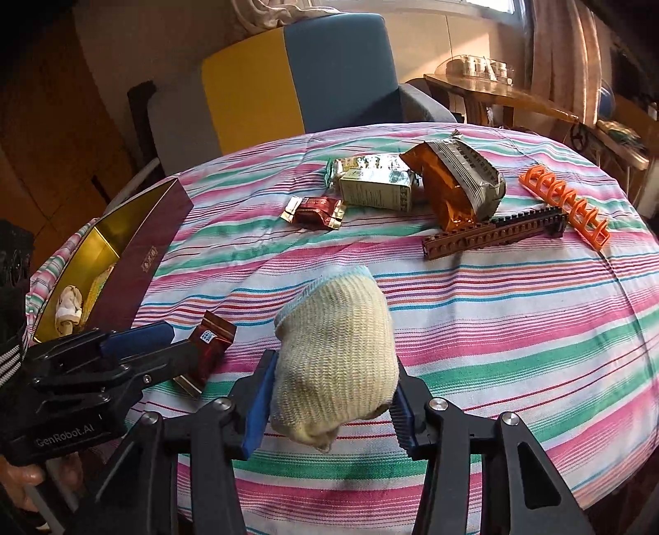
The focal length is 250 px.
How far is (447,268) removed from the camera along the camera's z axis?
177 millimetres

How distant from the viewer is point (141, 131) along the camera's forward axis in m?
0.855

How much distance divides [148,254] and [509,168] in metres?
0.472

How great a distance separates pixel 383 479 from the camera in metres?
0.100

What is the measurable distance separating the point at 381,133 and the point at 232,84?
79.7cm

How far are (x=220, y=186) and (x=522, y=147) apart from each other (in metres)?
0.503

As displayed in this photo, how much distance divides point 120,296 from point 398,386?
26.4 centimetres

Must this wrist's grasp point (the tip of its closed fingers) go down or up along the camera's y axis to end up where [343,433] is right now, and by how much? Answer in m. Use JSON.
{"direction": "down", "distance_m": 0.041}

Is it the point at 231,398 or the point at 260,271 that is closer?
the point at 231,398

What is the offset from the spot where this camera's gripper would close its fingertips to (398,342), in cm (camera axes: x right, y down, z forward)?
(4.1, -0.4, 1.9)

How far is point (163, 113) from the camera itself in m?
0.772

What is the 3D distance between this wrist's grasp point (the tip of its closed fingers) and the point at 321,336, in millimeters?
41

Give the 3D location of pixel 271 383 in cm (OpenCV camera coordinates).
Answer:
(-2.4, 4.0, 10.0)

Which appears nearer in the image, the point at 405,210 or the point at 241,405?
the point at 241,405

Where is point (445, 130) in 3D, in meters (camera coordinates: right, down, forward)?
(0.198, -0.269, 0.335)

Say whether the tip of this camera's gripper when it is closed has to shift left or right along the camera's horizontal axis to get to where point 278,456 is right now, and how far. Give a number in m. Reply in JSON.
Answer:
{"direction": "left", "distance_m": 0.029}

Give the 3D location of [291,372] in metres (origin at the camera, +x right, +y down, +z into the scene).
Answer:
(-0.014, 0.031, 0.089)

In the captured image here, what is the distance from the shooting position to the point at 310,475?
0.108 metres

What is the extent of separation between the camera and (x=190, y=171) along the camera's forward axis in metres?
0.455

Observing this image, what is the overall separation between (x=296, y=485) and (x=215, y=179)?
1.429 ft

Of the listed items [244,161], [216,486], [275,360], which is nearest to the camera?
[216,486]

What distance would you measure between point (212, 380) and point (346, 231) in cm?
16.5

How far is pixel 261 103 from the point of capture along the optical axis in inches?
29.84

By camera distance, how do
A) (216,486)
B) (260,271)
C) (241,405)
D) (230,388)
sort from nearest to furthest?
(216,486)
(241,405)
(230,388)
(260,271)

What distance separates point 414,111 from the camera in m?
0.558

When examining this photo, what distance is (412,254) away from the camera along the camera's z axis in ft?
0.633
